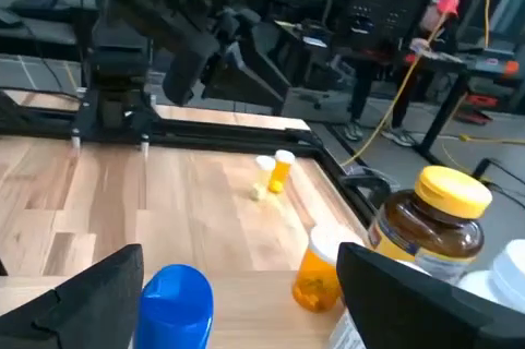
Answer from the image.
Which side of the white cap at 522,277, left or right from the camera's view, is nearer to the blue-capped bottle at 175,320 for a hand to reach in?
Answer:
Left.
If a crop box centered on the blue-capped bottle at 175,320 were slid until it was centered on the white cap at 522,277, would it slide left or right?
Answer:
Right.
